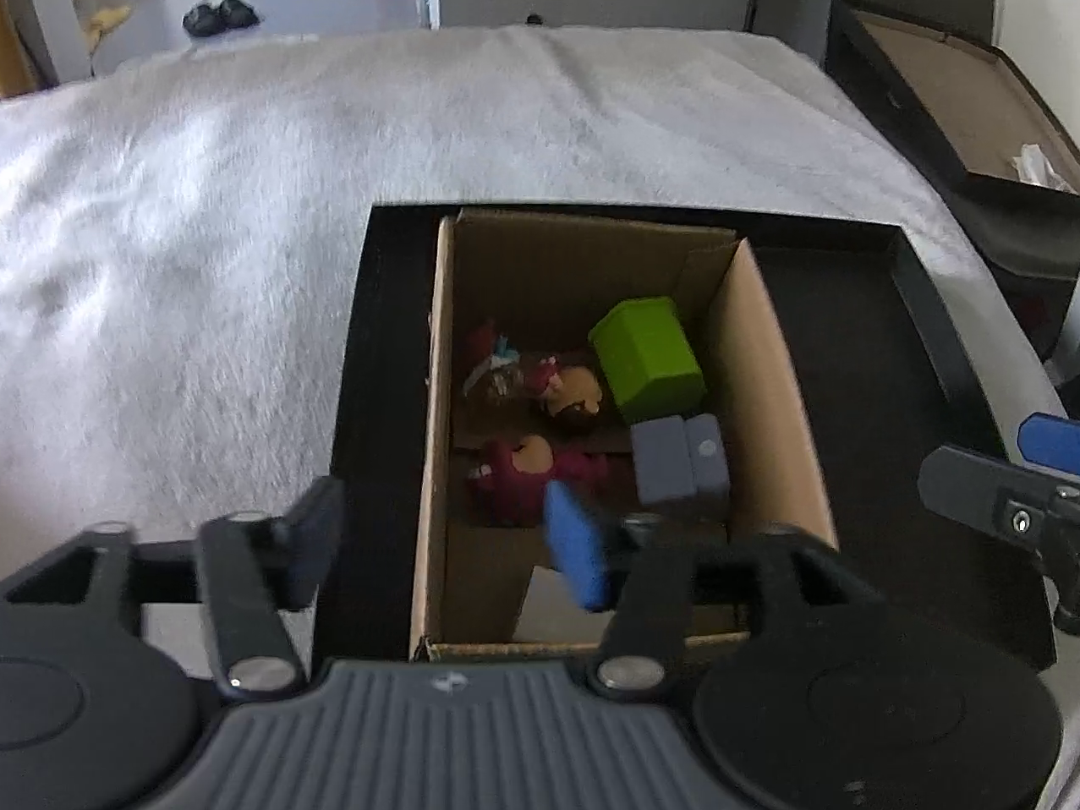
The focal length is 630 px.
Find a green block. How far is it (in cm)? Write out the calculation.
Location: (639, 342)
Edges: (605, 377), (688, 343)
Apparent span = sqrt((688 - 605)^2 + (377 - 343)^2) = 90 px
Physical span: about 4.7 cm
Depth = focal length * physical span / apparent span = 630 * 4.7 / 90 = 32.9 cm
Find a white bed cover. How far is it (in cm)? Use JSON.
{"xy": [71, 308], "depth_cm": 41.7}
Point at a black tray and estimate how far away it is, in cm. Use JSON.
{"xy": [860, 308], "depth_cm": 39.6}
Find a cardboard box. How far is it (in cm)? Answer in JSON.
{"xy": [540, 274], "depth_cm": 32.3}
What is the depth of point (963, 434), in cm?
32.2
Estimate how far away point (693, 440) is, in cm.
28.1
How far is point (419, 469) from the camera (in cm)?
31.9
